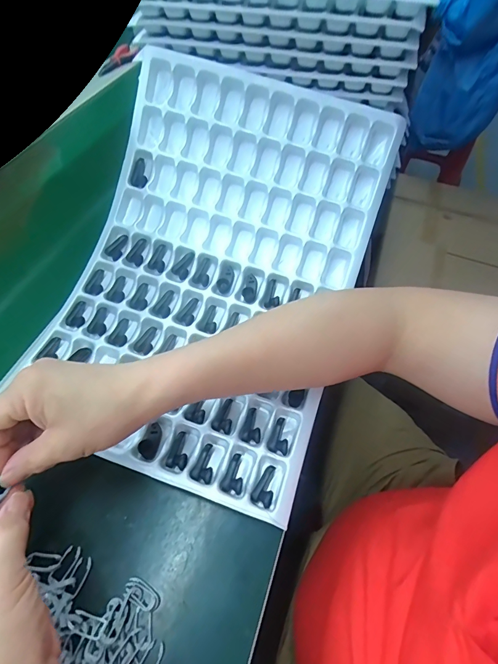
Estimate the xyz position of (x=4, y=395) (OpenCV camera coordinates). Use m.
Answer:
(-0.171, 0.044, 0.246)

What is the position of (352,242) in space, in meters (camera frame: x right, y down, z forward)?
(0.126, -0.108, 0.424)

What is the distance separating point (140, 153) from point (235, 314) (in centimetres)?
24.0

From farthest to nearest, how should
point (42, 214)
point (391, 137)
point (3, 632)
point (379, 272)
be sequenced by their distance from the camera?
1. point (379, 272)
2. point (42, 214)
3. point (391, 137)
4. point (3, 632)

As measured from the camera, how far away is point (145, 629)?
0.28m

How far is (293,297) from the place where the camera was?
42.6cm

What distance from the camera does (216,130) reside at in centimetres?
42.7

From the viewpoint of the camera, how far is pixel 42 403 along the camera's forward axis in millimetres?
245

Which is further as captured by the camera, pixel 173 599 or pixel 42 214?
pixel 42 214

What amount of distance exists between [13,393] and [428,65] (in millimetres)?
1550

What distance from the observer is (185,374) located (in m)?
0.28

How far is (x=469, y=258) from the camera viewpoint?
112.0 cm

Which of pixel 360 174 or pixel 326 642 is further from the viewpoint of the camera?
pixel 360 174

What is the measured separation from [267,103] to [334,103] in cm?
7.7

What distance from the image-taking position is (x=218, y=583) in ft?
0.98

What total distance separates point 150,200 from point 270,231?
0.532ft

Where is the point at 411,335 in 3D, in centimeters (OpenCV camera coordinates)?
(14.3, 0.3, 30.8)

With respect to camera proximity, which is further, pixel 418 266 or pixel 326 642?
pixel 418 266

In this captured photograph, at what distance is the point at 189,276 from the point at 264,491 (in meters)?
0.26

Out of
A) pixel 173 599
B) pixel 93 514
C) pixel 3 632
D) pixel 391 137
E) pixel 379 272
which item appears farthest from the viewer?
pixel 379 272

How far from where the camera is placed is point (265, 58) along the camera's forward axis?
40.5cm

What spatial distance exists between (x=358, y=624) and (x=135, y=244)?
18.16 inches

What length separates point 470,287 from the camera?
120.8 cm
